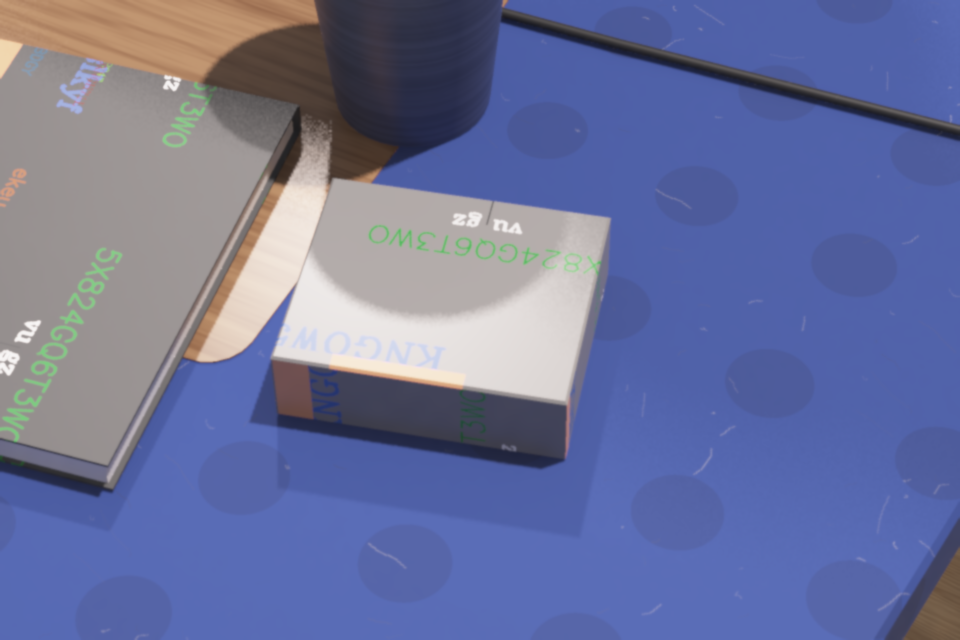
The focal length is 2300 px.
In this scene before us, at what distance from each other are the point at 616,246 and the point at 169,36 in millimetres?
174

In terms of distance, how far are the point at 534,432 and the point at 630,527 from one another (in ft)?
0.124

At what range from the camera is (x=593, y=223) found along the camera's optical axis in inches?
26.69

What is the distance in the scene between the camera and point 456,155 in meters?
0.733

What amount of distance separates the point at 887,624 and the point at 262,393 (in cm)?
19.0

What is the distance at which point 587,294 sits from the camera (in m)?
0.660

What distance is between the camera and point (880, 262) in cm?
70.2

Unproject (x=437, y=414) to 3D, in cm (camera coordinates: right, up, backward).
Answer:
(-1.2, -2.7, -65.0)

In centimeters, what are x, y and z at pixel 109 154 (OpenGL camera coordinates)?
(-11.5, 5.1, -71.7)

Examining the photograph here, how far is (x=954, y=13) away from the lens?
775mm

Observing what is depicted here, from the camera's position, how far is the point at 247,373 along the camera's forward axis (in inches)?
26.60

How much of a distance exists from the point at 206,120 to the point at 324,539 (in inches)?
6.25

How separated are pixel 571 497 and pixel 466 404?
3.9cm

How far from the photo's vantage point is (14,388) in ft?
2.153

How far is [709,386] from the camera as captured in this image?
2.201 ft

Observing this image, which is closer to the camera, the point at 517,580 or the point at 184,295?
the point at 517,580

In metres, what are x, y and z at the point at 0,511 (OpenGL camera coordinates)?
(-0.134, -0.054, -0.644)

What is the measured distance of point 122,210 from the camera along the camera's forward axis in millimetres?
701

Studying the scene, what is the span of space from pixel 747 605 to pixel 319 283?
153mm

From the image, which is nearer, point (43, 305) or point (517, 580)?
point (517, 580)

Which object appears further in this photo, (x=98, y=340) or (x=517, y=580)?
(x=98, y=340)
